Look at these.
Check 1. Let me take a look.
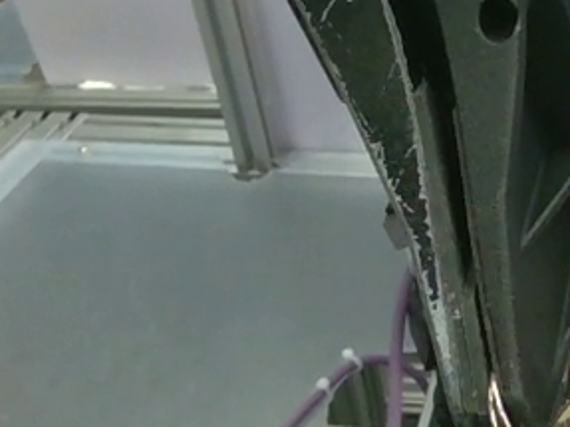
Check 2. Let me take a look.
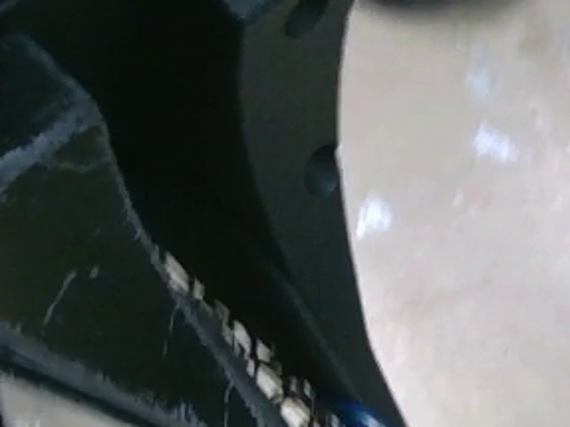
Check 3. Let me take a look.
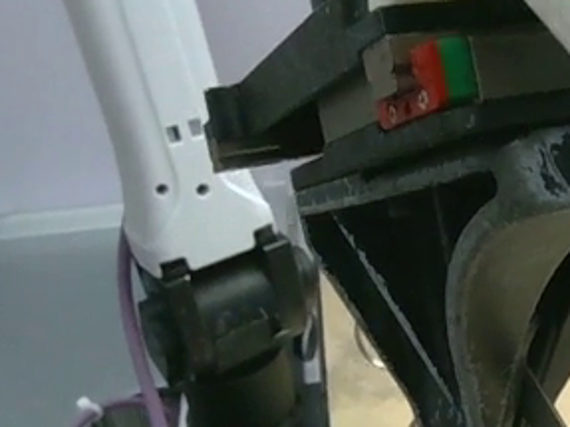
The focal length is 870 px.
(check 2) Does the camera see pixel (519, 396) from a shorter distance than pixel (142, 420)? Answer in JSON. {"estimate": false}
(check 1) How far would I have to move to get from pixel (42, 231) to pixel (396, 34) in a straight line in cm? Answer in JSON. {"estimate_cm": 66.1}
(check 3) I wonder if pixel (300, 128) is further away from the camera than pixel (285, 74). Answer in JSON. {"estimate": true}
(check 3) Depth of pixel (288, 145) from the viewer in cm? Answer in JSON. {"estimate_cm": 17.2}
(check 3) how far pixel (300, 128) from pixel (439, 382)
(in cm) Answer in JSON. {"estimate_cm": 5.9}
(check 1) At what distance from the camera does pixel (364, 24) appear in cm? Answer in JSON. {"estimate_cm": 18.1}
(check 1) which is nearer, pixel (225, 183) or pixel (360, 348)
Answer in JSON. {"estimate": "pixel (360, 348)"}
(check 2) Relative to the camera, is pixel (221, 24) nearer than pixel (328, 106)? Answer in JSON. {"estimate": true}
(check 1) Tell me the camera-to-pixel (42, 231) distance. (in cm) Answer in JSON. {"estimate_cm": 80.0}
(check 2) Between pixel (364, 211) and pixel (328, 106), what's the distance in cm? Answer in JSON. {"estimate_cm": 29.9}
